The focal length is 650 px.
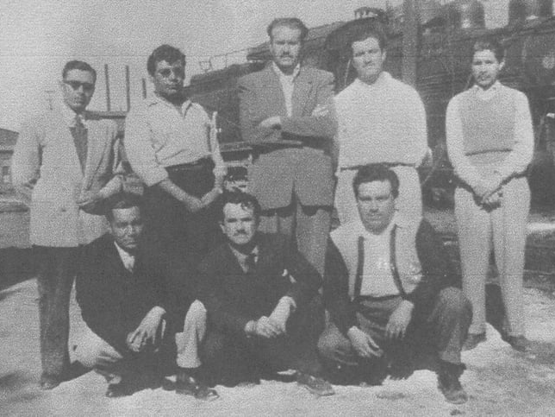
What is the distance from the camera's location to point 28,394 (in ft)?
9.82

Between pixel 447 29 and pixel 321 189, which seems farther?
pixel 447 29

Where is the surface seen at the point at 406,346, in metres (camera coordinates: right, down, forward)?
(0.58, 0.62, 2.92)

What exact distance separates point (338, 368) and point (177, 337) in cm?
73

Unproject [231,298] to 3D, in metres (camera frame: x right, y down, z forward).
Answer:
(-0.20, 0.39, 2.87)

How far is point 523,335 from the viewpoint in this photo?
339 cm

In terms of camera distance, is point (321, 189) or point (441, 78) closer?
point (321, 189)

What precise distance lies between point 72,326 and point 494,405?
2585mm

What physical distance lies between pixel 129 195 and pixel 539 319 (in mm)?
2544

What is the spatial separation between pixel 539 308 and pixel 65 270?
291cm

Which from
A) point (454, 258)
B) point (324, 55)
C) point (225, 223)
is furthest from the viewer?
point (324, 55)

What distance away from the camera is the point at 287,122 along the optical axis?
9.92 ft

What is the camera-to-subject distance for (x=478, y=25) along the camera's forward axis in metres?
11.2

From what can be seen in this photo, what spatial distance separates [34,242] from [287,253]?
1171mm

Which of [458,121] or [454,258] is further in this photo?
[454,258]

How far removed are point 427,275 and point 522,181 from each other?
0.89 m

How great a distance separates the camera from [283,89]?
10.3 feet

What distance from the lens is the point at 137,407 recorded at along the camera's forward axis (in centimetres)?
281

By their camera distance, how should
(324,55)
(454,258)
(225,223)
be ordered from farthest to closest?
(324,55) → (454,258) → (225,223)

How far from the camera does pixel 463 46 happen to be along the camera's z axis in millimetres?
8478

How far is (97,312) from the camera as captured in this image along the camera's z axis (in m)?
2.90

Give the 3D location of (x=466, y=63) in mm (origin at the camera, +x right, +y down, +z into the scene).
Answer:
(2410, -1845, 8275)

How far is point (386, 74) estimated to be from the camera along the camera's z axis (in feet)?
10.6
